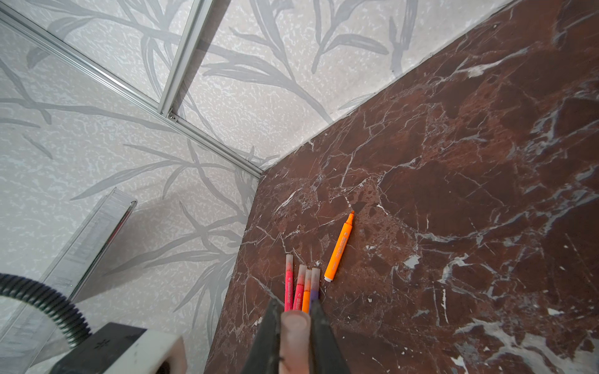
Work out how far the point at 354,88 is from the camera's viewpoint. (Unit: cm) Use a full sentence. From the viewpoint of this photo, the point at 354,88 is 53.6 cm away.
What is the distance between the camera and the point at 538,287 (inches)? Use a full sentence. Seen from the camera, the point at 538,287 lies at a depth of 7.4 in.
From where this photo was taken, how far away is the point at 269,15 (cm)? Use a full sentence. The z-distance from the camera to the point at 269,15 is 44.7 cm.
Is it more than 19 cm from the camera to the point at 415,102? yes
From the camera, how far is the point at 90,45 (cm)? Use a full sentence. The estimated depth of the point at 90,45 from the camera is 57.3 cm.
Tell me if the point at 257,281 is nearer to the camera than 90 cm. yes
